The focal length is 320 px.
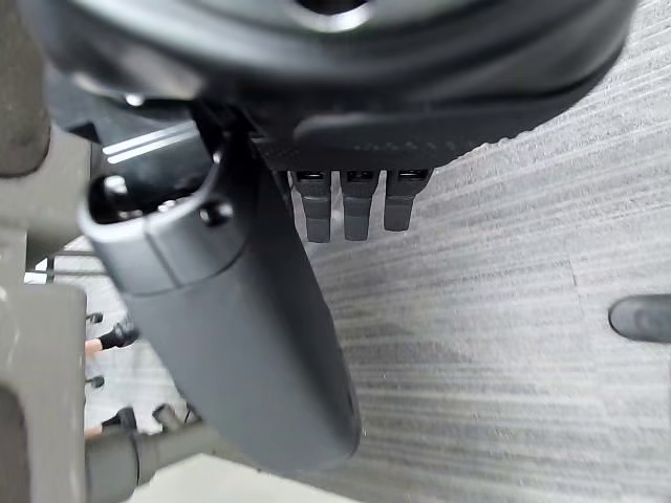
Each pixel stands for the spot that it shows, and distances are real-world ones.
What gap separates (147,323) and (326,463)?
0.06m

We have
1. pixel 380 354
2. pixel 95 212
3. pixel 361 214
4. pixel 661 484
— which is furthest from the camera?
pixel 380 354

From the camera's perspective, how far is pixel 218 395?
66mm

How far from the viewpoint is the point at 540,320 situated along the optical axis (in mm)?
536

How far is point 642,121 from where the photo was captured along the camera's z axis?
18.60 inches

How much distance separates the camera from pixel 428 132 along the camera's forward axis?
2.39 inches

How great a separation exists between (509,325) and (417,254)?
21.3 cm

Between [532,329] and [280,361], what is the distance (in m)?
0.60

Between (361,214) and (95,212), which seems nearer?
(95,212)

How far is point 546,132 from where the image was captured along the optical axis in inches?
21.32

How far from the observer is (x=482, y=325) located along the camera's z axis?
0.59 meters

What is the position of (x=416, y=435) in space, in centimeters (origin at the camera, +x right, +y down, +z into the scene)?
(15.8, 37.3, 64.8)

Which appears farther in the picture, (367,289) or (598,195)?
(367,289)

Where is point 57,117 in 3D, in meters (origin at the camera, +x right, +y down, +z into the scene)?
(-0.047, -0.023, 0.052)

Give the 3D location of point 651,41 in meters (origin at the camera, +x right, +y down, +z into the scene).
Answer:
(0.484, -0.330, 0.468)

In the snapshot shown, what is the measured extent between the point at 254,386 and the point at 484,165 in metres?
0.64

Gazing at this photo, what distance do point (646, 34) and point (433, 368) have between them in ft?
2.18

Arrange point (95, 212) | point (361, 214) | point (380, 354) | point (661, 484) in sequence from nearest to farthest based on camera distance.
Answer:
1. point (95, 212)
2. point (361, 214)
3. point (661, 484)
4. point (380, 354)

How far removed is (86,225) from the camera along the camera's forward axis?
0.163 feet

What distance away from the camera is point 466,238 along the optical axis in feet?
2.00

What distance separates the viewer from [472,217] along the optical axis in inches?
23.83

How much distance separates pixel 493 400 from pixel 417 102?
655 millimetres
